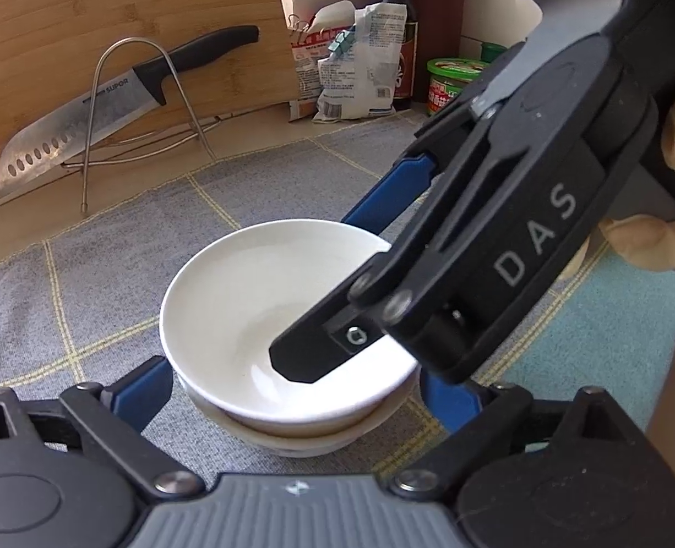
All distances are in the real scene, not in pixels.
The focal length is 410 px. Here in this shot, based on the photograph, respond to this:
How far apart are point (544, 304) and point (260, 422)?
0.231 meters

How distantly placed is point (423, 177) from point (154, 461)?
0.505 feet

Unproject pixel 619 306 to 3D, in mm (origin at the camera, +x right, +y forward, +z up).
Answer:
(224, 270, -27)

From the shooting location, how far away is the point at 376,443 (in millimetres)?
195

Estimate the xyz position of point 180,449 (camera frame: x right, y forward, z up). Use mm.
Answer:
(-77, 183, -89)

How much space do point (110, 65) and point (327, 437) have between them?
1.186ft

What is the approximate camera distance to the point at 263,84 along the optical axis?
392 millimetres

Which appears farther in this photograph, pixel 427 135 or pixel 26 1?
pixel 26 1

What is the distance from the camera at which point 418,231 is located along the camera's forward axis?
83 mm

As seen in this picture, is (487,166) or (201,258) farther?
(201,258)

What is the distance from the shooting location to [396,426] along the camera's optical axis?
20.2 cm

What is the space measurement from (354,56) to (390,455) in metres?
0.440

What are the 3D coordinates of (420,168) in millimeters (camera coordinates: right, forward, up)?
(37, 175, 46)

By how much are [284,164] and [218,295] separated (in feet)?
0.839

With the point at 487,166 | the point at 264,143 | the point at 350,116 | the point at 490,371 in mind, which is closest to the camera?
the point at 487,166

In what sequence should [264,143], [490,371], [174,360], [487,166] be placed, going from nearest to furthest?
1. [487,166]
2. [174,360]
3. [490,371]
4. [264,143]

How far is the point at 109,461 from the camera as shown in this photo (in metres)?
0.063

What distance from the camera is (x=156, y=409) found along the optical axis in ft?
0.392

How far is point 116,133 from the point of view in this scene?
32.8 cm

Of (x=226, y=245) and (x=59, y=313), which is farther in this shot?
(x=59, y=313)

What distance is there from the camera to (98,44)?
29.1 centimetres

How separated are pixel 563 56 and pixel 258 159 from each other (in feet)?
1.188

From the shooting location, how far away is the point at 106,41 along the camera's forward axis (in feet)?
0.964
